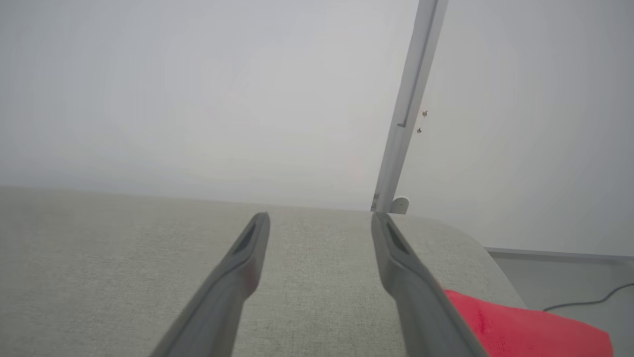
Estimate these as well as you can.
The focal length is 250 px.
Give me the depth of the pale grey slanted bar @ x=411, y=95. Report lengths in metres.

0.488

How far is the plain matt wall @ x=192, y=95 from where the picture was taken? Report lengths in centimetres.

47.6

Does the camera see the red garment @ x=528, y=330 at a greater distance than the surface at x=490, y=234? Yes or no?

No

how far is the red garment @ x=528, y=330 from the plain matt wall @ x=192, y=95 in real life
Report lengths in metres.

0.575

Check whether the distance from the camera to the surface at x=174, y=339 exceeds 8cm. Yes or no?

No

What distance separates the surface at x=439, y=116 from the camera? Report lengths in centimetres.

53.4

